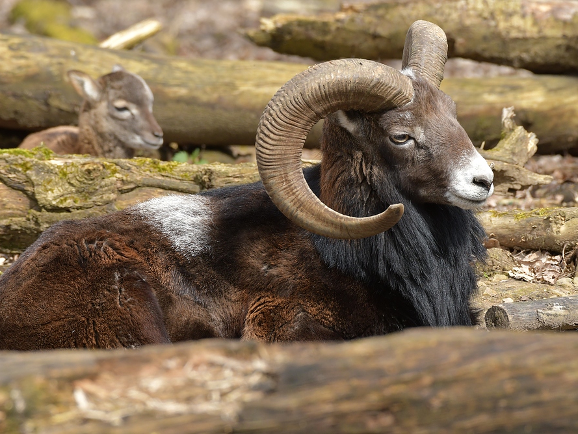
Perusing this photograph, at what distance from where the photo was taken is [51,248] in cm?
1203

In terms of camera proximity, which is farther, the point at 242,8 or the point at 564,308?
the point at 242,8

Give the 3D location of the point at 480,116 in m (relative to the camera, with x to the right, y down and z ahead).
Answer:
(3.40, -1.78, 23.41)

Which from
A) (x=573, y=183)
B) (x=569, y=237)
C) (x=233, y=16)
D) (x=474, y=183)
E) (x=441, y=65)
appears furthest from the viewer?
(x=233, y=16)

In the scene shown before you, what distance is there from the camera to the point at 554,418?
5.62 m

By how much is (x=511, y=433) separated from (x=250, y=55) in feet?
121

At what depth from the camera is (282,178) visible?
1087 centimetres

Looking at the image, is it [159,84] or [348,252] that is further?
[159,84]

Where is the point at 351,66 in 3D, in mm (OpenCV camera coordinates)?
(514, -1238, 10831)

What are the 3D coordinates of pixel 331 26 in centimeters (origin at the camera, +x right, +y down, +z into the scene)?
(83, -369, 2547)

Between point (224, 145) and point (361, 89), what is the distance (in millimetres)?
15392

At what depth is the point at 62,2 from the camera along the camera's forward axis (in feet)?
151

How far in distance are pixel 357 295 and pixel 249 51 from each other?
3163cm

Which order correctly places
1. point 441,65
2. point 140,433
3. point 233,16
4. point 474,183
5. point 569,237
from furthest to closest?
point 233,16 → point 569,237 → point 441,65 → point 474,183 → point 140,433

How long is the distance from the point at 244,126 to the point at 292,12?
25488 millimetres

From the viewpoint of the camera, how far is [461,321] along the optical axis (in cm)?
1225

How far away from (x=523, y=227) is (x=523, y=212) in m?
0.40

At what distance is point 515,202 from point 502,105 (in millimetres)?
3699

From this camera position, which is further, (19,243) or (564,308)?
(19,243)

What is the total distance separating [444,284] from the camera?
12118 millimetres

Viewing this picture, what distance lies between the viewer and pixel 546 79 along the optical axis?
2423 cm

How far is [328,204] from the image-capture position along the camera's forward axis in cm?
1205

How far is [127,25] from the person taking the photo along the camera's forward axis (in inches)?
1850
